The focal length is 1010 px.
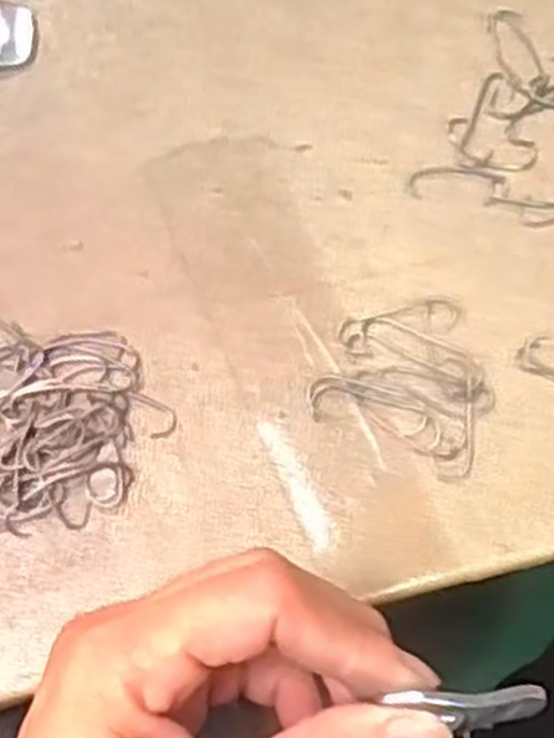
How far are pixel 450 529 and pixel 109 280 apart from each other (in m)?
0.152

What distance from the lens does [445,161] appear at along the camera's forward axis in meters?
0.390

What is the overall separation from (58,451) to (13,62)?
0.154 metres

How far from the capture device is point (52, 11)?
1.321ft

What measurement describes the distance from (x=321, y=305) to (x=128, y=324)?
0.070 meters

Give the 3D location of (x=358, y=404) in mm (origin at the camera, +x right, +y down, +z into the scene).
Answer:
(29, 13, 362)

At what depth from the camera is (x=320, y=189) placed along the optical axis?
15.14 inches

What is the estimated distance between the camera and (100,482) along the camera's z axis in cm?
35.1

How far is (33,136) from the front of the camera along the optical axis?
1.273 feet

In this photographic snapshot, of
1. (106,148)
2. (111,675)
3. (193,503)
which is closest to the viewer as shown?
(111,675)

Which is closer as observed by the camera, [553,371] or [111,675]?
[111,675]

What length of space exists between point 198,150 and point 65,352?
0.300ft

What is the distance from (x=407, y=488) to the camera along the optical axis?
1.159ft

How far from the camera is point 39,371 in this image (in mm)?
362

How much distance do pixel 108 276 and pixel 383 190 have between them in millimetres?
107

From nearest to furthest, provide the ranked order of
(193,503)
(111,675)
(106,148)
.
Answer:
1. (111,675)
2. (193,503)
3. (106,148)

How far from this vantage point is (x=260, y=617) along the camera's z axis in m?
0.206

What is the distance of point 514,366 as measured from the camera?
0.367 metres

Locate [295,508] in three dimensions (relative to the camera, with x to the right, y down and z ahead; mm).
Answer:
(6, 49, 349)

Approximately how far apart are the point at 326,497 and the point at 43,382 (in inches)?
4.29

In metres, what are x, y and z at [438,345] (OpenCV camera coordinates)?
(0.058, -0.008, 0.369)

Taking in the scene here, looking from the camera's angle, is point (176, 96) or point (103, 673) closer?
point (103, 673)
